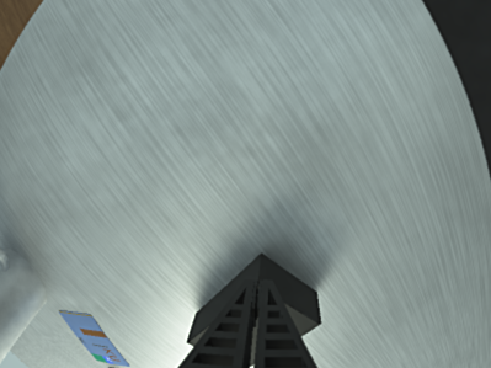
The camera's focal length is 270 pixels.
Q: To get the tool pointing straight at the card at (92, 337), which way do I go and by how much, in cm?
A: left 18.5; down 13.2
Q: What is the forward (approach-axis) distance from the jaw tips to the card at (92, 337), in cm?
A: 4.7
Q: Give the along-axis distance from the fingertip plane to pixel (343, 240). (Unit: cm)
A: 4.4
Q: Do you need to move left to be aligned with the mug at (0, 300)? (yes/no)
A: yes
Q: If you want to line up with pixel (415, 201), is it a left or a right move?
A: right
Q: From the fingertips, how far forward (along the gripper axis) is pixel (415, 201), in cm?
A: 4.3
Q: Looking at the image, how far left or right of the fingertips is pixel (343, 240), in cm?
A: right 4.7
